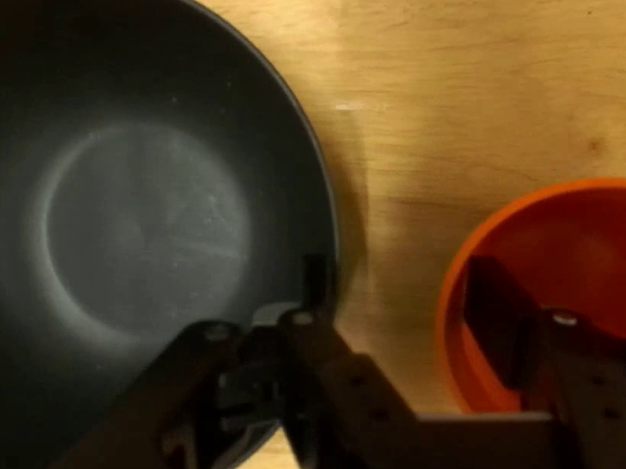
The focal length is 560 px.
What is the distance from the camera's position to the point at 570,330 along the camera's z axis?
122 mm

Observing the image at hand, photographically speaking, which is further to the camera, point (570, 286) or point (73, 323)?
point (73, 323)

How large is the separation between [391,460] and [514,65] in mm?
182

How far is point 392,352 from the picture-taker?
23.2cm

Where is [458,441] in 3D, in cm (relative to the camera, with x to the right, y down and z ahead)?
(2.3, 3.3, 9.1)

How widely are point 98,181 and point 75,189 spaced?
11 millimetres

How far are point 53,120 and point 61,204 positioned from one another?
3.6 cm

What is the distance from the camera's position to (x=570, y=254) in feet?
0.699

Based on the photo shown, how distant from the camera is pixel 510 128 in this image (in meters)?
0.217

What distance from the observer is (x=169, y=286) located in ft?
0.767

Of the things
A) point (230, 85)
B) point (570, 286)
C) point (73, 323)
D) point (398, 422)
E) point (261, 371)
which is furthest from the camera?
point (73, 323)

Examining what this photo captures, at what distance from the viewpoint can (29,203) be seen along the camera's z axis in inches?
9.03

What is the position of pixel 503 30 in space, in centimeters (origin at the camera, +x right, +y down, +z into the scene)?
(7.2, -7.8, 21.5)

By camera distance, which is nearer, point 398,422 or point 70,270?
point 398,422

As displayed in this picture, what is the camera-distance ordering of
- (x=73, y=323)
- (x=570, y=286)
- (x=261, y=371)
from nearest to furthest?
1. (x=261, y=371)
2. (x=570, y=286)
3. (x=73, y=323)

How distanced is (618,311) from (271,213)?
134 millimetres

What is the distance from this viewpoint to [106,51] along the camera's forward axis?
7.79 inches

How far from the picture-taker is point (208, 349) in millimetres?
112

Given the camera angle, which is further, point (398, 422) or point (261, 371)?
point (261, 371)

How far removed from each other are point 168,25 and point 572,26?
0.483ft

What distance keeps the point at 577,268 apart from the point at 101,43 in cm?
19.2

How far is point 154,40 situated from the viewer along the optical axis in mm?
189

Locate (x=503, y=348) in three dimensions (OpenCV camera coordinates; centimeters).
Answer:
(4.8, 2.9, 14.2)
